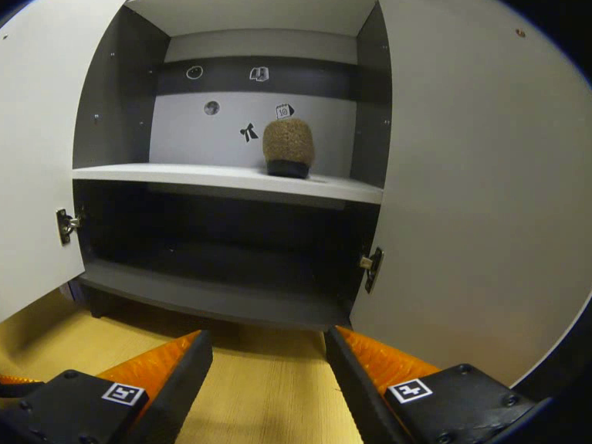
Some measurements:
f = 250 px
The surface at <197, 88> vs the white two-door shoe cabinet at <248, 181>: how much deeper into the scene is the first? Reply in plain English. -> It's 212mm deeper.
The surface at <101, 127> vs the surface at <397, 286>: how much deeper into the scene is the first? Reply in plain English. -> It's 106mm deeper.
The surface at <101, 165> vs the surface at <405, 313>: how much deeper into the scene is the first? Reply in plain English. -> It's 161mm deeper.
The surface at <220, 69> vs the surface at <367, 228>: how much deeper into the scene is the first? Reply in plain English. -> It's 139mm deeper.
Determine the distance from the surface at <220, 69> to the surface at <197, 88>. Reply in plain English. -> approx 78mm
